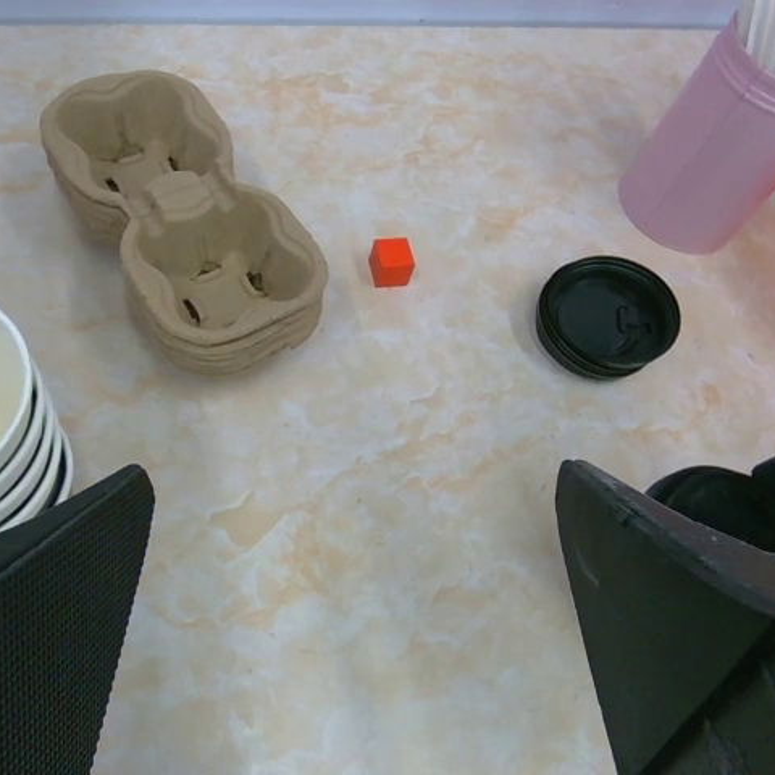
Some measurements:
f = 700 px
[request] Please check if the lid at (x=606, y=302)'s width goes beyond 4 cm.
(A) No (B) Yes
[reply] B
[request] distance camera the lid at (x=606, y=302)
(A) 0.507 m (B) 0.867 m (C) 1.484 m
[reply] A
